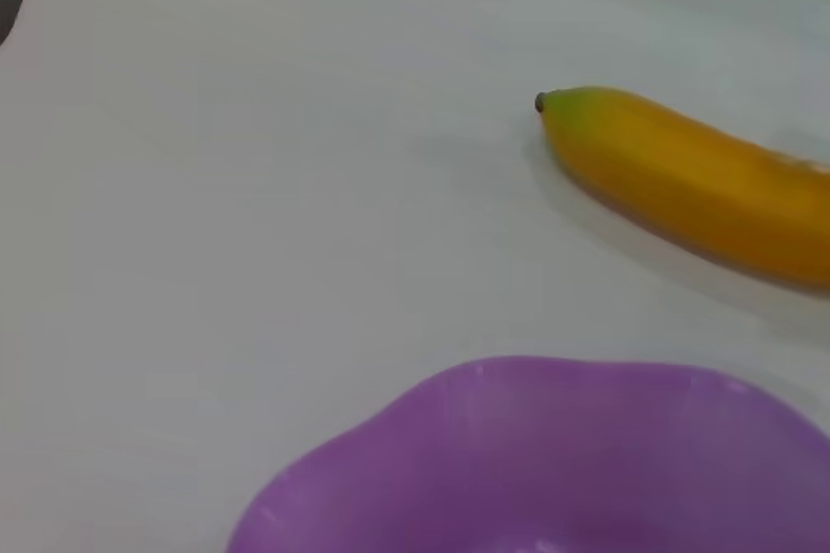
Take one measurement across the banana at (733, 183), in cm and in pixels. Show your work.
Physical span ≈ 4.2 cm
Endpoints: (712, 257), (745, 142)
Apparent span = √((745 − 712)² + (257 − 142)²) = 120 px
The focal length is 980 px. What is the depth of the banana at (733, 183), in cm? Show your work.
Distance = focal length × physical span ÷ apparent span = 980 × 4.2 ÷ 120 = 34.3 cm
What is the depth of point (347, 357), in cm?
36.7
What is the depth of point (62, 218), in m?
0.437
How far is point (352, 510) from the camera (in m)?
0.288
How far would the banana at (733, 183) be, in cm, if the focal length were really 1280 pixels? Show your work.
Distance = focal length × physical span ÷ apparent span = 1280 × 4.2 ÷ 120 = 44.8 cm
